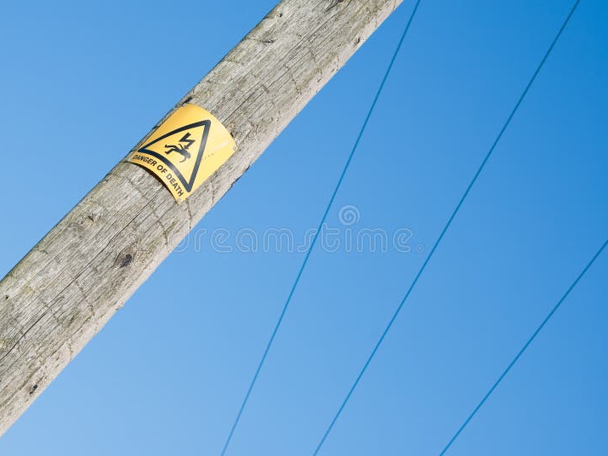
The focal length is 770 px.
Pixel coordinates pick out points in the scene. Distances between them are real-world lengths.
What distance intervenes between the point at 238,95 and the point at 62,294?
653mm

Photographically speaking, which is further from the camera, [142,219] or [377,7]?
[377,7]

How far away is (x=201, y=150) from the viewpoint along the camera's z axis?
186cm

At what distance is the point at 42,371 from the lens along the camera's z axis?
1534 mm

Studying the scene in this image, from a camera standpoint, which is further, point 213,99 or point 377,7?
point 377,7

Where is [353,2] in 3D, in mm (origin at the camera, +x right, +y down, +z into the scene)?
(138, -630, 2160)

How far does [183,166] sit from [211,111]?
0.16 meters

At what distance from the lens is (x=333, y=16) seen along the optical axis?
82.9 inches

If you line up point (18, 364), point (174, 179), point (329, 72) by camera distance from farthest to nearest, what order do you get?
point (329, 72) > point (174, 179) > point (18, 364)

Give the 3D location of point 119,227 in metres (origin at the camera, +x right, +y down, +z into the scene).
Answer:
(-0.40, 0.00, 1.66)

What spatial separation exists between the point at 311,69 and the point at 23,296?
925 millimetres

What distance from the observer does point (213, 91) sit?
1.90 metres

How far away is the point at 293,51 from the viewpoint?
199 cm

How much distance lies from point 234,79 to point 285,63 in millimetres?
145

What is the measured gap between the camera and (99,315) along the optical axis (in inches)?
63.6

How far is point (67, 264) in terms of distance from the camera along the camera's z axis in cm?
160

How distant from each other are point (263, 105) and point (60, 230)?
22.9 inches

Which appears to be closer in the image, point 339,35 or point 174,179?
point 174,179

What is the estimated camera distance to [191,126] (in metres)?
1.88

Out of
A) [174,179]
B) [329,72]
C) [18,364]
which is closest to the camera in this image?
[18,364]

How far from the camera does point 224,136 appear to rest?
1.87 metres

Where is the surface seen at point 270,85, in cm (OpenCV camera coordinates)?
(-8, -35, 193)

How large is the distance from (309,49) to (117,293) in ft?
2.69
